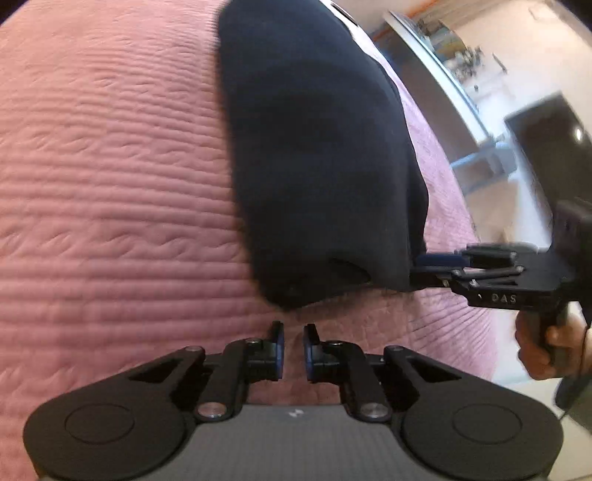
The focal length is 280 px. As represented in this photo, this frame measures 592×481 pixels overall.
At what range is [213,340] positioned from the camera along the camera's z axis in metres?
0.121

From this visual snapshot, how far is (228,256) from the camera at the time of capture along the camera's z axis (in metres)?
0.141

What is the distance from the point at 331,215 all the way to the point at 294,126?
6.2 cm

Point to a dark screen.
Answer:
(547, 155)

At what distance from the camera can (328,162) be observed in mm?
153

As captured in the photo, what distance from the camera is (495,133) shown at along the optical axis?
132.4 cm

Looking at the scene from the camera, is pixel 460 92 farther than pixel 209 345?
Yes

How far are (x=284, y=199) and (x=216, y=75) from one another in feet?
0.448

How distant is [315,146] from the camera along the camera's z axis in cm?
15.5

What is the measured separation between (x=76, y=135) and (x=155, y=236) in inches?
3.06

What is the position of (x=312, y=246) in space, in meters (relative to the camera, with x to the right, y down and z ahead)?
(0.010, -0.007, 0.146)

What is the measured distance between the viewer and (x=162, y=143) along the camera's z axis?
13.6cm

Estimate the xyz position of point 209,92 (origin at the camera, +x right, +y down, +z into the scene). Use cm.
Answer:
(-6.3, -12.6, 17.3)

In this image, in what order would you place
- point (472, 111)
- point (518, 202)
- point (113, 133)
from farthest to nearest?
point (518, 202) → point (472, 111) → point (113, 133)

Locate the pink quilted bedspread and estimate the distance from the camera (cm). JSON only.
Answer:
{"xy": [110, 185], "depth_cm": 11.1}

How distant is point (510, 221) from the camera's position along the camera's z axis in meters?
1.336

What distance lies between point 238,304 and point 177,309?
1.27 inches

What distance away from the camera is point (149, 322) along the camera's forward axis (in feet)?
0.347

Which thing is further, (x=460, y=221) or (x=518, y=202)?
(x=518, y=202)

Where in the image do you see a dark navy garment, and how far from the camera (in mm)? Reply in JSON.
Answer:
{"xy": [318, 147], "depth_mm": 155}
